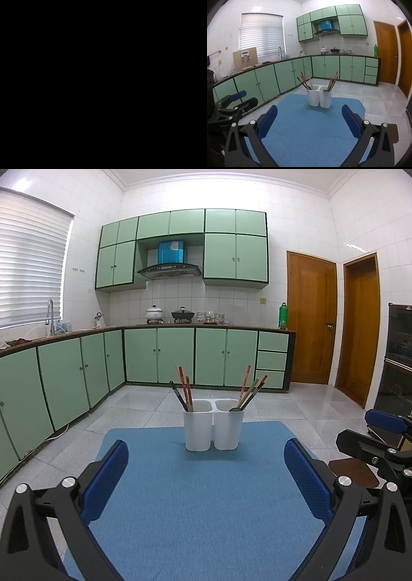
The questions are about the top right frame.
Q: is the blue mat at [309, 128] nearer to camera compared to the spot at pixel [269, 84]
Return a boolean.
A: True
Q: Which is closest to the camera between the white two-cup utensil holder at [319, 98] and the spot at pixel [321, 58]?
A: The white two-cup utensil holder at [319, 98].
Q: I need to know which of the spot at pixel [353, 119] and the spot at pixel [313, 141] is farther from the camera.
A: The spot at pixel [313, 141].
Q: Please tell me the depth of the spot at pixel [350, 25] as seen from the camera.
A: About 1426 millimeters.
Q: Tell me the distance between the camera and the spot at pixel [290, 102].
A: About 545 millimeters.
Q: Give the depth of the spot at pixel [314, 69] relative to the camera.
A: About 2520 millimeters.
